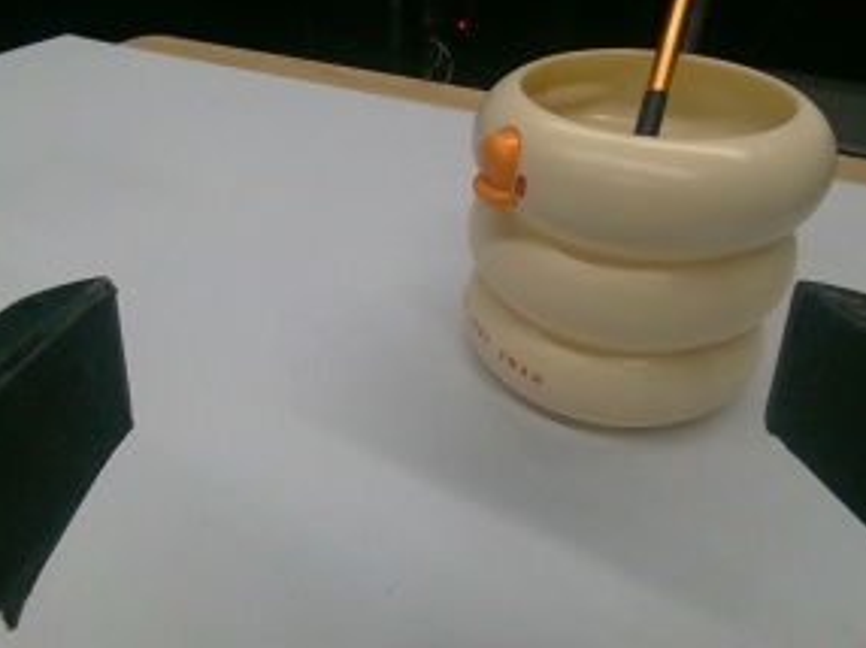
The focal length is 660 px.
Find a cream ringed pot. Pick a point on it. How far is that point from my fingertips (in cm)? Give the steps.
Where the fingertips would meet: pixel (445, 322), depth: about 11.2 cm
Cream ringed pot: pixel (631, 228), depth: about 17.0 cm
Ahead = object depth - fingertip depth = 17.0 - 11.2 = 5.8 cm
Right of the fingertips: about 5.3 cm
Down from the fingertips: about -2.1 cm
Straight-line distance = sqrt(ahead^2 + right^2 + down^2) = sqrt(5.8^2 + 5.3^2 + (-2.1)^2) = 8.1 cm
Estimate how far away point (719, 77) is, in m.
0.217
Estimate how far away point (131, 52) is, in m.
0.574
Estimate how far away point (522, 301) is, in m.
0.200
